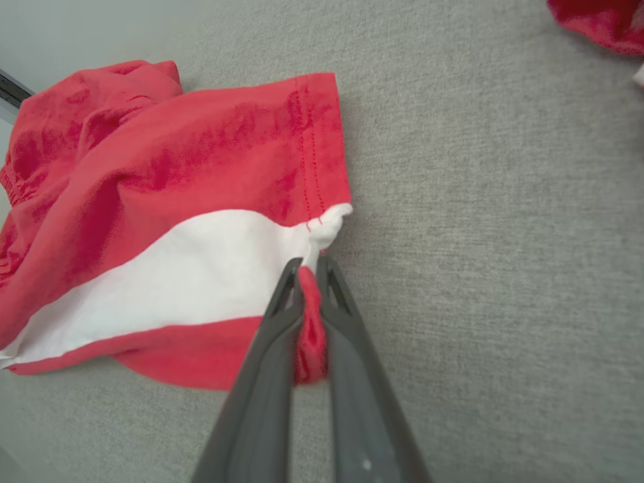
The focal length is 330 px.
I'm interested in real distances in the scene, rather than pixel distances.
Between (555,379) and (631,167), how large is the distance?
0.068 m

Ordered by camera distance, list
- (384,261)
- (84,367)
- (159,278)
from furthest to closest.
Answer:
(84,367) > (159,278) > (384,261)

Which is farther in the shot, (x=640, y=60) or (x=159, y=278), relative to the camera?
(x=159, y=278)

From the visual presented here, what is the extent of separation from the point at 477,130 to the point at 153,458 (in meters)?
0.198

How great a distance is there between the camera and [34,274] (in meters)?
0.158

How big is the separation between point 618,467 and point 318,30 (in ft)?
0.765

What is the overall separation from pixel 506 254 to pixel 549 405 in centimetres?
4.4

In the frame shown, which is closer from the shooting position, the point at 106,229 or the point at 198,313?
the point at 198,313

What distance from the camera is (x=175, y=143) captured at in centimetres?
14.7

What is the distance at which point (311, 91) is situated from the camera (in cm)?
14.7

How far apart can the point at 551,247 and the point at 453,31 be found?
0.360 ft

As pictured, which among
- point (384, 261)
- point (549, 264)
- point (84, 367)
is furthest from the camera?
point (84, 367)

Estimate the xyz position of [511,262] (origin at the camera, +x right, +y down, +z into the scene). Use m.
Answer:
(0.060, 0.007, 0.109)

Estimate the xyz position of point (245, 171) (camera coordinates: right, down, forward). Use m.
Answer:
(-0.033, -0.031, 0.145)

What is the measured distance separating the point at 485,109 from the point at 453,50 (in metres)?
0.038

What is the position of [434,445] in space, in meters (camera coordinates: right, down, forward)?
(0.034, 0.062, 0.102)

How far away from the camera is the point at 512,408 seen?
9.7 centimetres

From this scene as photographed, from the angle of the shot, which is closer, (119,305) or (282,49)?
(119,305)

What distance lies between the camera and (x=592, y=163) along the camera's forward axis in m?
0.109

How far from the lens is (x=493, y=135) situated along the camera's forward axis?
12.7 cm

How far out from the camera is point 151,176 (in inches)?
5.84

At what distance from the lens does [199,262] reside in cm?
14.2

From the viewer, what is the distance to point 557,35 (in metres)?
0.131
